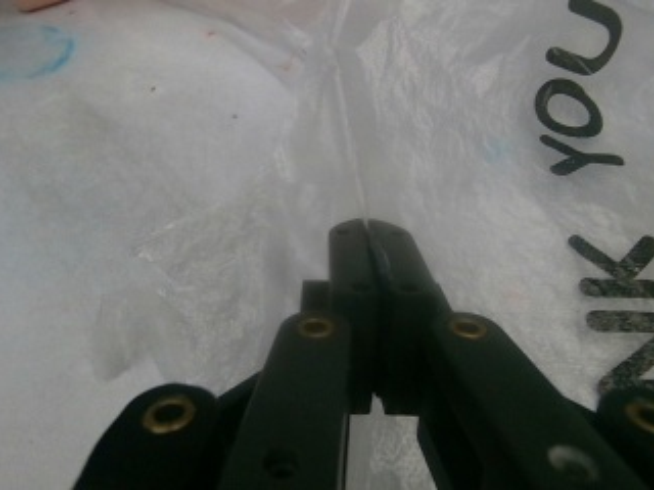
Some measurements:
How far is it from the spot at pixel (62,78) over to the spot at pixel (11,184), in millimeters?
roughly 59 mm
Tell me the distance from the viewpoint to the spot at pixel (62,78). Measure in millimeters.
Somewhere near 186 mm.
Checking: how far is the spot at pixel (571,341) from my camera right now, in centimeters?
It's roughly 12.0 cm from the lens.
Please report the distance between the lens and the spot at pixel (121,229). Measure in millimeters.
143 mm, roughly.
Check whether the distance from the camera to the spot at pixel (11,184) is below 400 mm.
yes
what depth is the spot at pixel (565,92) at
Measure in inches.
Around 6.9 in.
